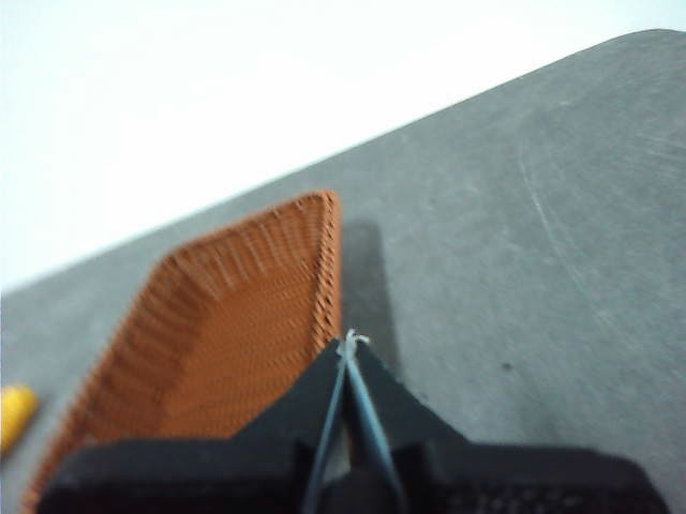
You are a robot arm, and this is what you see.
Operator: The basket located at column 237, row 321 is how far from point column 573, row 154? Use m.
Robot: around 0.351 metres
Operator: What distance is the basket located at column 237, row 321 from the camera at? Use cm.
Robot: around 43.1 centimetres
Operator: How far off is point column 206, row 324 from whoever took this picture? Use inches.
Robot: around 17.7 inches
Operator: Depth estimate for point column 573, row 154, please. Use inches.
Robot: around 18.2 inches
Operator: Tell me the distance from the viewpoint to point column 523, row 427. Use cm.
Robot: around 25.5 centimetres
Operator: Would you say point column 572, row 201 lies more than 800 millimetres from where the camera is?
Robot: no
